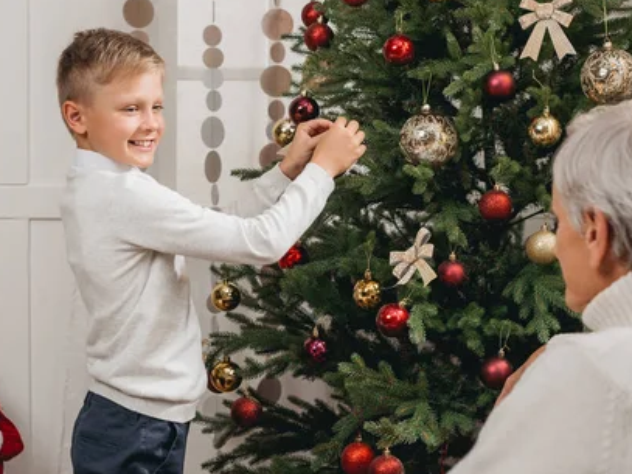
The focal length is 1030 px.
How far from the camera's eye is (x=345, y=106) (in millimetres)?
2355

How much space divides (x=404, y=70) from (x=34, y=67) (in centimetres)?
132

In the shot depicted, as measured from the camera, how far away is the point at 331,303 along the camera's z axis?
231 cm

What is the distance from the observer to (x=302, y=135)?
2.05m

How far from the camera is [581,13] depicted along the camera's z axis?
7.18ft

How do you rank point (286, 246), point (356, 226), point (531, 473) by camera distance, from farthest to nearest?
point (356, 226)
point (286, 246)
point (531, 473)

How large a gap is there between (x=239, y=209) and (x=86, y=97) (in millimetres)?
395

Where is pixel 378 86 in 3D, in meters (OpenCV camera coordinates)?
(0.13, -0.33, 2.23)

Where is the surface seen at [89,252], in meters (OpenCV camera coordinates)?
(-0.45, 0.03, 2.02)

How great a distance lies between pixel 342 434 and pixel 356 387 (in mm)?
146

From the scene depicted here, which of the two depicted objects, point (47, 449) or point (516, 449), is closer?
point (516, 449)

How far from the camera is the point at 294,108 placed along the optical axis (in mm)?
2295

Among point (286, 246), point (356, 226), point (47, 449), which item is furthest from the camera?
point (47, 449)

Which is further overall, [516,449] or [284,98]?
[284,98]

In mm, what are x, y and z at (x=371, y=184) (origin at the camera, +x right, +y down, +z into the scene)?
(116, -110, 2143)

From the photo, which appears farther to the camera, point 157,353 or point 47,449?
point 47,449

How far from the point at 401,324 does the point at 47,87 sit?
1.53 m

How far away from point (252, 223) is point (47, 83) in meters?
1.36

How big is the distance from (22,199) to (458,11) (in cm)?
154

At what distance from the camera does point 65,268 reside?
308cm

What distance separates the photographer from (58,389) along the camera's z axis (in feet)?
10.2

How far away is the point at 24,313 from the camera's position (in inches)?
121

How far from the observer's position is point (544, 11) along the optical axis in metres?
2.02
